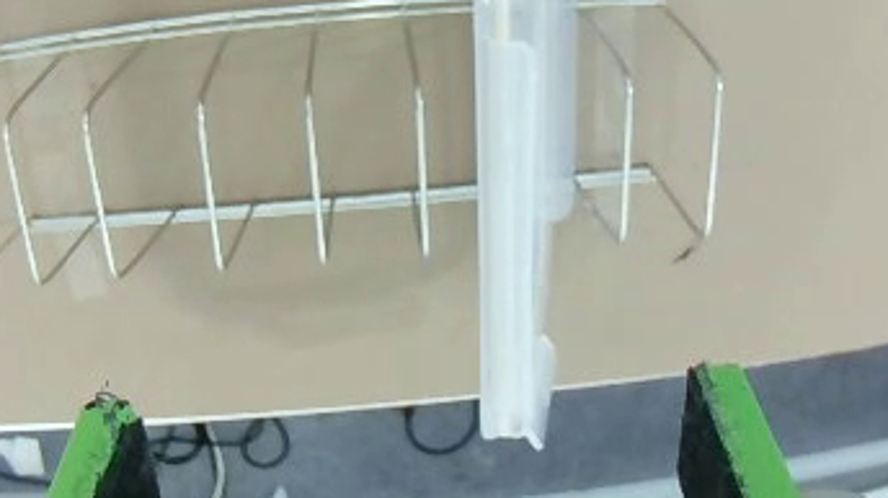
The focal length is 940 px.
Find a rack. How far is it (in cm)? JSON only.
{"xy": [607, 189], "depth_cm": 44.0}
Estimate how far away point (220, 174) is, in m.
0.43
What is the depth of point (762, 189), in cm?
44.4
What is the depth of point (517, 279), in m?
0.27
